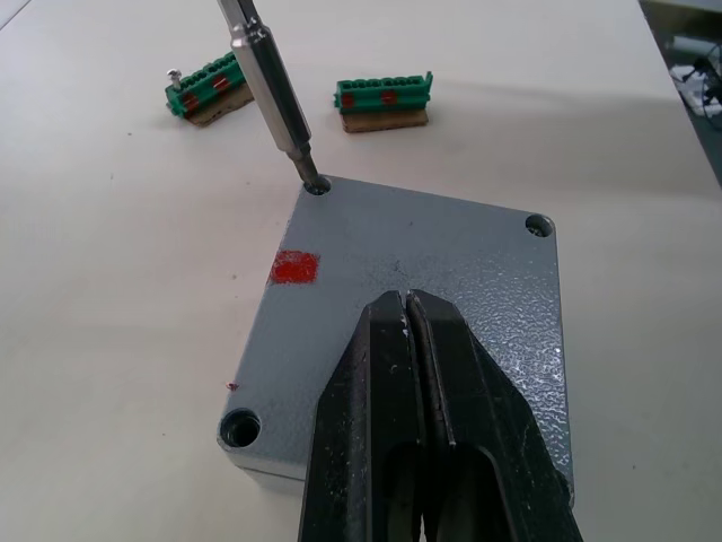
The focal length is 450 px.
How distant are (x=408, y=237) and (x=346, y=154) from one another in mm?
101

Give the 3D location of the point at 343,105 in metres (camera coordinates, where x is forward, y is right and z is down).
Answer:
(0.202, -0.008, -0.075)

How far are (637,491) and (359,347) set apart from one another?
0.108 meters

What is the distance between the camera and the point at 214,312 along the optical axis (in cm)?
15.0

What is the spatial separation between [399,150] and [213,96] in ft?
0.302

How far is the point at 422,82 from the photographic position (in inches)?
8.08

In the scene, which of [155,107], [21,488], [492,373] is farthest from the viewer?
[155,107]

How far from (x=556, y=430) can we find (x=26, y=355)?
0.506ft

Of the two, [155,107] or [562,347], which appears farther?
[155,107]

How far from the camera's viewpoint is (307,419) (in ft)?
0.279

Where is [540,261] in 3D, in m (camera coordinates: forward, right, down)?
(0.113, 0.046, -0.002)

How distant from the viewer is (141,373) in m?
0.137

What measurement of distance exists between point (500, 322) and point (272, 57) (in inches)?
2.97

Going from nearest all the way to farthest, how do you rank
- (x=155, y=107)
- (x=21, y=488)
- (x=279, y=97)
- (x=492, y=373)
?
1. (x=492, y=373)
2. (x=279, y=97)
3. (x=21, y=488)
4. (x=155, y=107)

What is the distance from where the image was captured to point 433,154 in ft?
0.674

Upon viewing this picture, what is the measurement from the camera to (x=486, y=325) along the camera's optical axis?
101mm

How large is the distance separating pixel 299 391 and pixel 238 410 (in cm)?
1.2

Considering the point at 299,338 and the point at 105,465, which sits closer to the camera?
the point at 299,338

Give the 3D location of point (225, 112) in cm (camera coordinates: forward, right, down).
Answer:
(20.9, -6.5, -7.5)

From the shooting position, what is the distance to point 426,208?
0.388ft

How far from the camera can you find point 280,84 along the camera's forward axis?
0.305 feet

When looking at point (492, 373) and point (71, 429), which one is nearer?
point (492, 373)

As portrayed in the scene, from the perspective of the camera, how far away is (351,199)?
11.8 cm
